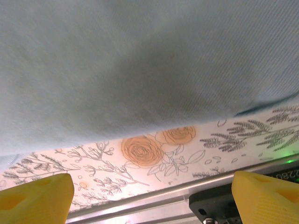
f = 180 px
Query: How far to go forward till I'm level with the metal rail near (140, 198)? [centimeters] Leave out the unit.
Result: 7.3
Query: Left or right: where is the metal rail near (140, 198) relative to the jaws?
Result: left
